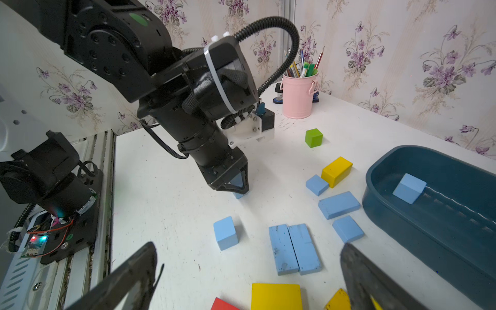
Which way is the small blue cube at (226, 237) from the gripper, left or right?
left

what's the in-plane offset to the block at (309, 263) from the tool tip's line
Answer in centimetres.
7.9 right; 14.2 down

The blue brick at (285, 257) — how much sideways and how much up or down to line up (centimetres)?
4.8 right; 14.3 down

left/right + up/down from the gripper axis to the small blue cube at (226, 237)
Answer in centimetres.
3.6 left; 12.9 down

